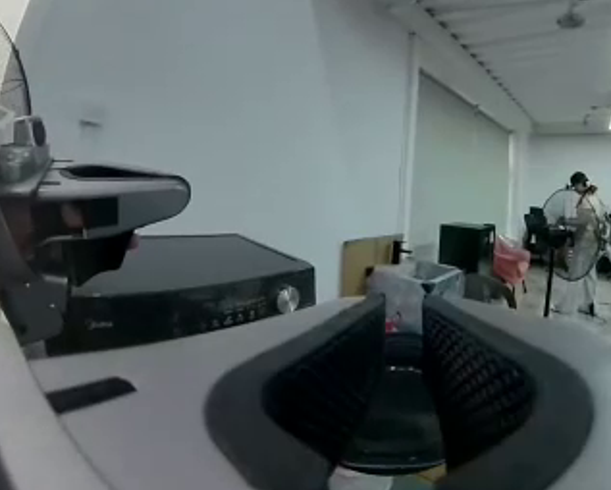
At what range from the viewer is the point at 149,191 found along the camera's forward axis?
216mm

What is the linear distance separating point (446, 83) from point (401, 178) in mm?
1436

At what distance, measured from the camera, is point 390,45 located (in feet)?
6.28

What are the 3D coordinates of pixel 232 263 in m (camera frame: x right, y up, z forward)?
(-0.195, -0.051, 0.836)

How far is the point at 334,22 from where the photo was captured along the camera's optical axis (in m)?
1.58

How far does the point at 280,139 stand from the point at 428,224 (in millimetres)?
1970

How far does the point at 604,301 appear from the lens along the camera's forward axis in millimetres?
2667

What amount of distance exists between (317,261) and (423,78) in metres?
2.09

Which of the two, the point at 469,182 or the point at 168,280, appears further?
the point at 469,182

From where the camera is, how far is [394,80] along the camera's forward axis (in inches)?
80.01

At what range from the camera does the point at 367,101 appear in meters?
1.91

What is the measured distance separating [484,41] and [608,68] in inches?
65.31

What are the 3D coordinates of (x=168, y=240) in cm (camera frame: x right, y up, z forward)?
(-47.0, 0.1, 105.4)

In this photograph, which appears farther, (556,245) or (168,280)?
(556,245)

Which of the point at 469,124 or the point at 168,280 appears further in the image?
the point at 469,124

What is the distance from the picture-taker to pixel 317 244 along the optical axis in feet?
6.24

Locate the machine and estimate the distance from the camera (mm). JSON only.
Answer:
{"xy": [180, 282], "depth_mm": 661}

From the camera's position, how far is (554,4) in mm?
1194

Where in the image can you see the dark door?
[392,406]
